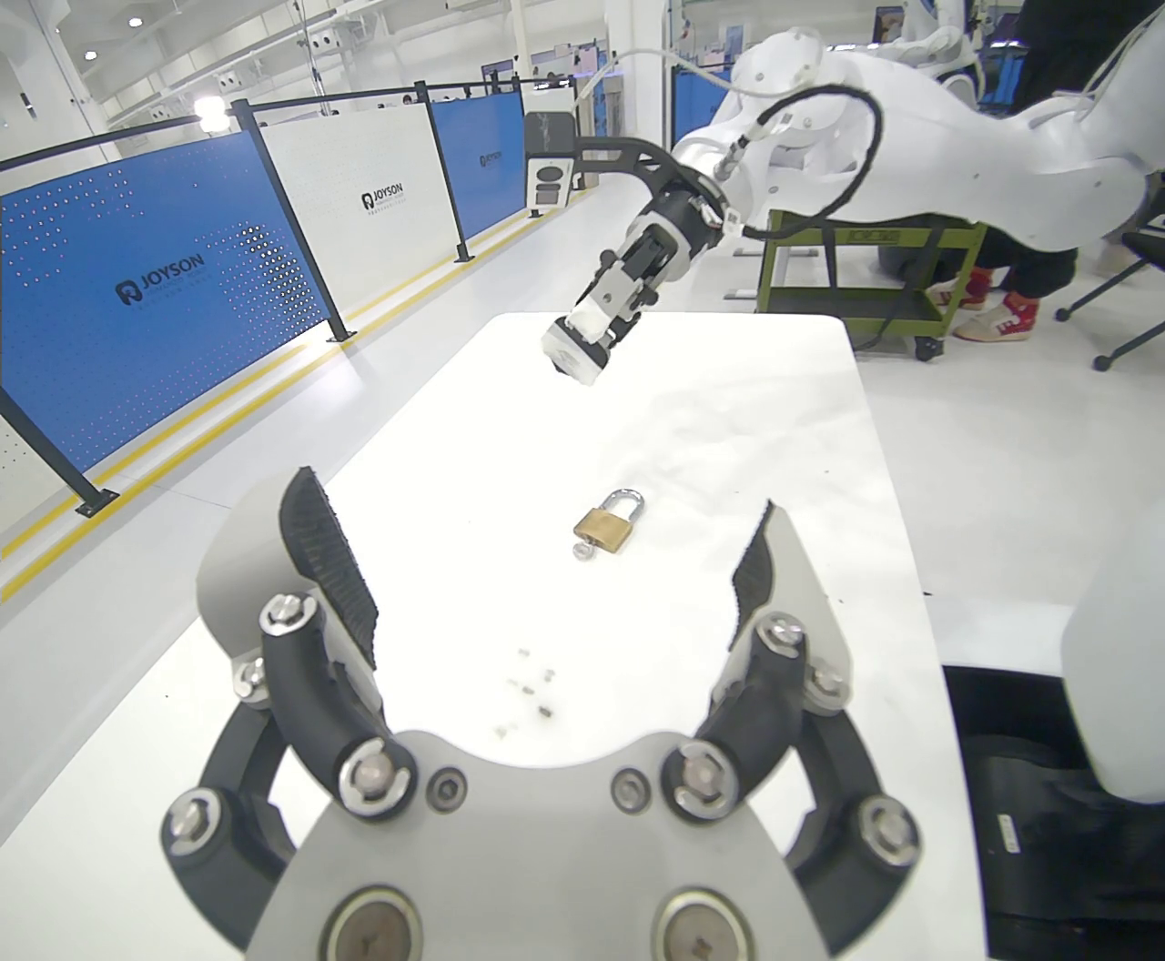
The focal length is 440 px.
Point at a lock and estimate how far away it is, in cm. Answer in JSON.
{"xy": [601, 529], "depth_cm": 39.6}
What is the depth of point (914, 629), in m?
0.298
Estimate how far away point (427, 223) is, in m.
3.071
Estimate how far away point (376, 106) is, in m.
2.748
